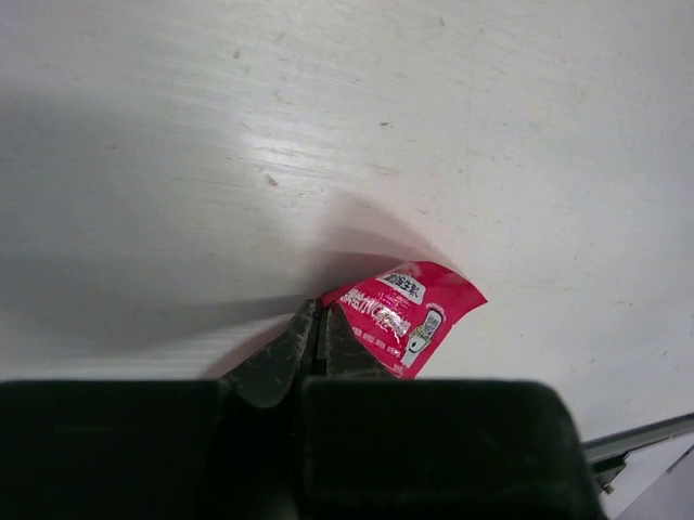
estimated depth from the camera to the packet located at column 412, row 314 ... 162 mm.
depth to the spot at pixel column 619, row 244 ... 215 mm.
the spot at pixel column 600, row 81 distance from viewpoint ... 150 mm.
